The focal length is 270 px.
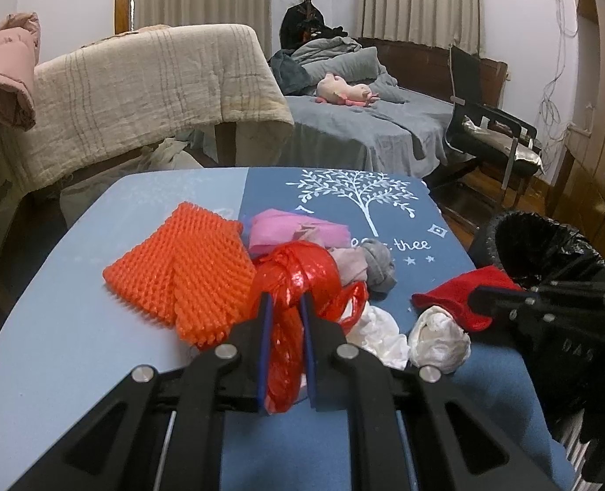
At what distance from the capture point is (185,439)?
0.044m

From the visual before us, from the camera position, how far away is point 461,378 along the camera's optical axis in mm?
179

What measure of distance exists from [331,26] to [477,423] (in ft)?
12.333

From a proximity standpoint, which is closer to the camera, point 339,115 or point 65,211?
point 339,115

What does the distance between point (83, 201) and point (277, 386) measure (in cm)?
188.1

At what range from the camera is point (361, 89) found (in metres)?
1.138

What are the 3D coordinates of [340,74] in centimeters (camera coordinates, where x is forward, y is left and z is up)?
(145.0, -25.5, 107.5)

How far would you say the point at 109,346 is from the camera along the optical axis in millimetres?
180

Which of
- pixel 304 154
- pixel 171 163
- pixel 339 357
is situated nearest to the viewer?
pixel 339 357

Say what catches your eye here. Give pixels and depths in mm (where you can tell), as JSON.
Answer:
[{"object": "blue table", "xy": [64, 364]}, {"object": "crumpled red plastic bag", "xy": [298, 276], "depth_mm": 130}]

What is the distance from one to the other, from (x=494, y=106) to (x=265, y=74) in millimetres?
2371

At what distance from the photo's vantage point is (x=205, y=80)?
529mm

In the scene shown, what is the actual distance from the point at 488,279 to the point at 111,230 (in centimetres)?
45.4

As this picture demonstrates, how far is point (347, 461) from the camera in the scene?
5.27 inches

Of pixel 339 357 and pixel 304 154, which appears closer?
pixel 339 357

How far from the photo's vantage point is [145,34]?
37.5 centimetres

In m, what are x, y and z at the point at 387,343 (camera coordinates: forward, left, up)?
(0.179, -0.062, -0.071)

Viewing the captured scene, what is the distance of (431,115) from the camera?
1.300 meters
